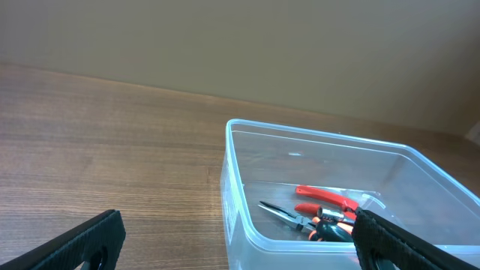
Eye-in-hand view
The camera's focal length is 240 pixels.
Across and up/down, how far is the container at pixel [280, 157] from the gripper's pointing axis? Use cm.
The alignment correction needed for the container at pixel [280, 157] in the tool frame is 6.0 centimeters right and 11.2 centimeters down.
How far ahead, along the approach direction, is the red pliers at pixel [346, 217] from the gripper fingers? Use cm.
17.9 centimeters in the pointing direction.
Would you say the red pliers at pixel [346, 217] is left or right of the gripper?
Right.
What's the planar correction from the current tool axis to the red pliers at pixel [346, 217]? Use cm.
It's 14.6 centimeters right and 17.4 centimeters down in the gripper's frame.
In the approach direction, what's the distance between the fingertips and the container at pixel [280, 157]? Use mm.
The container at pixel [280, 157]: 237 millimeters.
